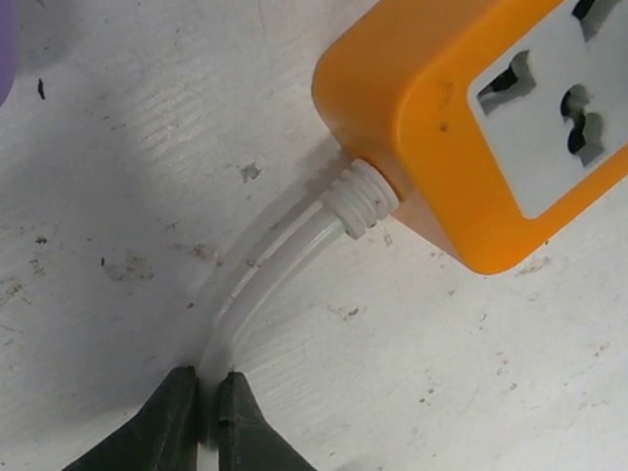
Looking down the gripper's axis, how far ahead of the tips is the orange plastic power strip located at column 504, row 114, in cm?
0.8 centimetres
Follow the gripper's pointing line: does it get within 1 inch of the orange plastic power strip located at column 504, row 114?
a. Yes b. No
b
